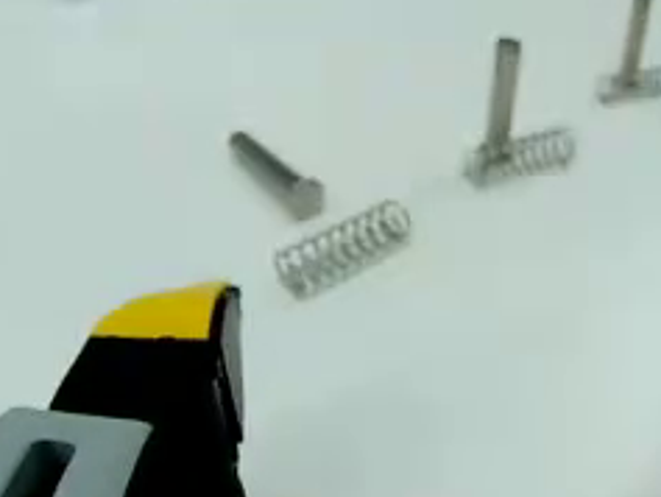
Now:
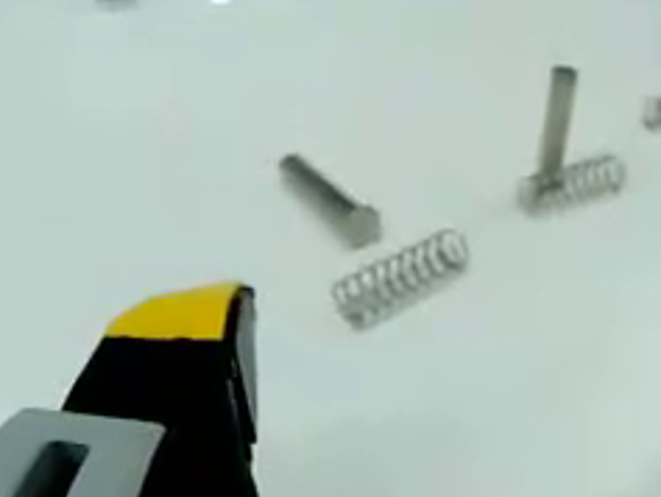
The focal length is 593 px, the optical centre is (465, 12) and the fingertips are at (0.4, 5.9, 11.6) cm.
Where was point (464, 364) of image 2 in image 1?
[406, 333]
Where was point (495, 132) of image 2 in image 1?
[442, 109]
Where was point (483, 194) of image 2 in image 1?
[429, 166]
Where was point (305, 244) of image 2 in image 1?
[251, 218]
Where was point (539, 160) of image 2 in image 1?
[486, 133]
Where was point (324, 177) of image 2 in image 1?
[270, 152]
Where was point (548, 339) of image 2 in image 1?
[492, 309]
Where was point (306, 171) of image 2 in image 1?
[253, 147]
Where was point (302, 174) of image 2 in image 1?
[250, 150]
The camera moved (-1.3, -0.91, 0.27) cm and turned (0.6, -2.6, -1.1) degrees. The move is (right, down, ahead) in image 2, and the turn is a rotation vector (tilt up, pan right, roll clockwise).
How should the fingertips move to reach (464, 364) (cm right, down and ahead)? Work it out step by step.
Same point in image 1: (406, 333)
Lens distortion: too large to triangulate
Estimated depth ≈ 16.6 cm
Right of the camera ≈ 0.0 cm
Down from the camera ≈ 11.3 cm
Offset = (right, down, depth) − fingertips = (0.0, 11.3, 16.6) − (0.4, 5.9, 11.6) = (-0.4, 5.4, 5.0) cm
Would the fingertips close on that exact spot? no
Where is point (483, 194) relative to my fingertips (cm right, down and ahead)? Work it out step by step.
Same point in image 1: (429, 166)
Lens distortion: small
With the camera's turn undone = (429, 166) rotated by (-0.6, 2.6, 1.1) degrees = (453, 172)
Shift in x = 453 − 483 = -30 px
Pixels from centre = 453 − 465 = -12 px
Depth = (focal length × move right − pixels from centre × move ahead) ÷ shift = (593 × (-1.3) − (-12) × 0.27) ÷ (-30) = (-770.9 − (-3.24)) ÷ (-30) = -767.66 ÷ (-30) = 25.6 cm
Right of the camera ≈ 0.8 cm
Down from the camera ≈ 8.1 cm
Offset = (right, down, depth) − fingertips = (0.8, 8.1, 25.6) − (0.4, 5.9, 11.6) = (0.4, 2.2, 14.0) cm
Would the fingertips close on that exact spot? no
